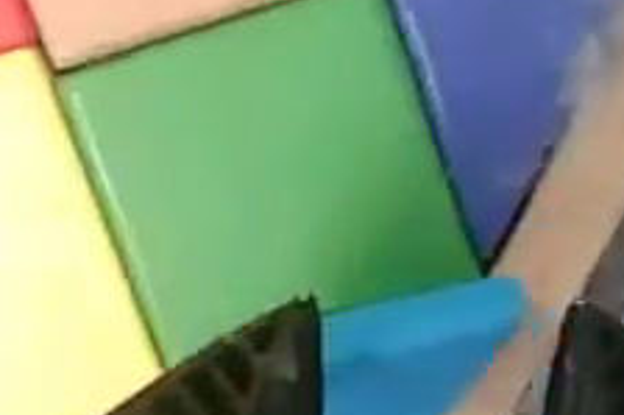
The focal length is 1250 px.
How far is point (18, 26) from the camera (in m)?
0.134
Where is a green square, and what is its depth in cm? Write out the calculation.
Pixel: (260, 146)
Edges: (113, 227), (427, 122)
Size in the image = √((427 − 113)² + (227 − 122)²) = 331 px
True size ≈ 3.5 cm
Depth = focal length × true size ÷ size in the image = 1250 × 3.5 ÷ 331 = 13.2 cm
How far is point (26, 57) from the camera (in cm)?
13.4
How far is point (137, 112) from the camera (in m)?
0.132
